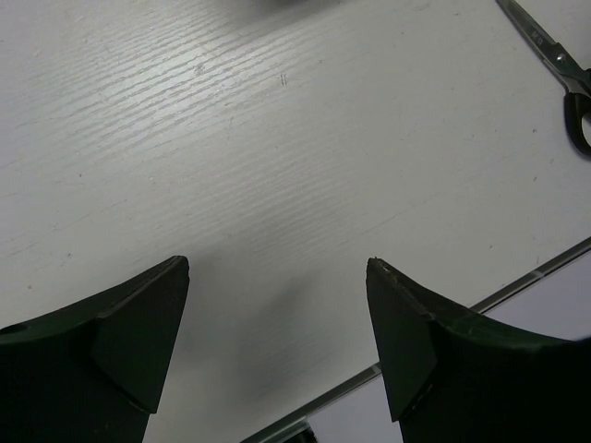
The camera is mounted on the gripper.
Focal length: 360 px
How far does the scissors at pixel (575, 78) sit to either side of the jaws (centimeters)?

21.1 cm to the right

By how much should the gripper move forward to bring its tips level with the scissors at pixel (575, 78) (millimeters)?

165 mm

